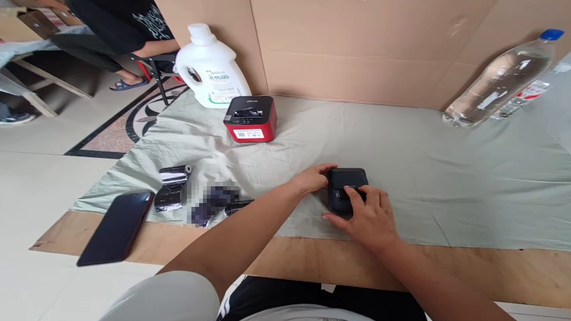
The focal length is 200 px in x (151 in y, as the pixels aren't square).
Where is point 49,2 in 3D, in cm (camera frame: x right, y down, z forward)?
(-130.3, -116.0, 115.2)

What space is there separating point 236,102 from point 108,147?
1.297 m

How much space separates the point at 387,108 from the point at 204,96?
60.9cm

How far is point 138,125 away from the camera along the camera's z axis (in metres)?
1.458

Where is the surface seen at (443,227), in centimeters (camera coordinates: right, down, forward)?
(33.2, 18.5, 40.8)

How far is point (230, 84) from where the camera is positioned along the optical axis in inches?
23.50

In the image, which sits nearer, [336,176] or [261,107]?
[336,176]

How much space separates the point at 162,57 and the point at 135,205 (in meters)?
1.088

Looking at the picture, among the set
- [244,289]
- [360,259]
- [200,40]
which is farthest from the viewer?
[200,40]

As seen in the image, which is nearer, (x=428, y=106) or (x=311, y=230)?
(x=311, y=230)

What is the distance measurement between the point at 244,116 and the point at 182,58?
0.262 m

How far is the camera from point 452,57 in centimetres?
45.3

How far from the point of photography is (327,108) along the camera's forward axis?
2.171 feet

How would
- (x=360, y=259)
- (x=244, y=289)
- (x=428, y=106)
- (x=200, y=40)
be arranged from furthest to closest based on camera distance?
(x=428, y=106) → (x=200, y=40) → (x=244, y=289) → (x=360, y=259)

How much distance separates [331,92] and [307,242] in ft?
1.968

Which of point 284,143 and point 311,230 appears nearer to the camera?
point 311,230

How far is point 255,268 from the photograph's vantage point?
1.305 feet

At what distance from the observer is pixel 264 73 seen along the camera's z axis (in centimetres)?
64.9

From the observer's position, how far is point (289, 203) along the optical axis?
365 millimetres

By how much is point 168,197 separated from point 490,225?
70.7 centimetres

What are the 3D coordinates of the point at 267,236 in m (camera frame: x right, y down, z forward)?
(-0.025, 0.149, 0.330)

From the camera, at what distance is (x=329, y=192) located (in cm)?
43.8

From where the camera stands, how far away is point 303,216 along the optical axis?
17.41 inches
